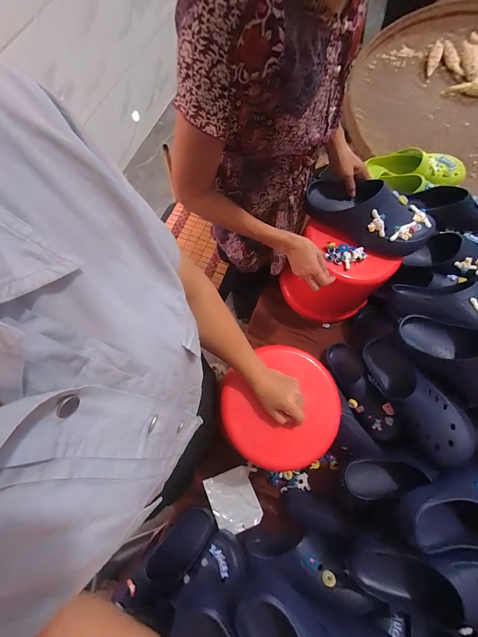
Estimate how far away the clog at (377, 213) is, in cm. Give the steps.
Endpoints: (312, 180), (424, 244)
Actual span ~ 30.0 cm
Apparent span = sqrt((424 - 312)**2 + (244 - 180)**2) = 129 px
Focal length ~ 270 px
Distance = focal length * actual span / apparent span = 270 * 30.0 / 129 = 62.8 cm
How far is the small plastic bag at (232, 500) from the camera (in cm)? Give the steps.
Endpoints: (224, 472), (244, 531)
Actual span ~ 16.4 cm
Apparent span = sqrt((244 - 224)**2 + (531 - 472)**2) = 62 px
Distance = focal length * actual span / apparent span = 270 * 16.4 / 62 = 71.4 cm
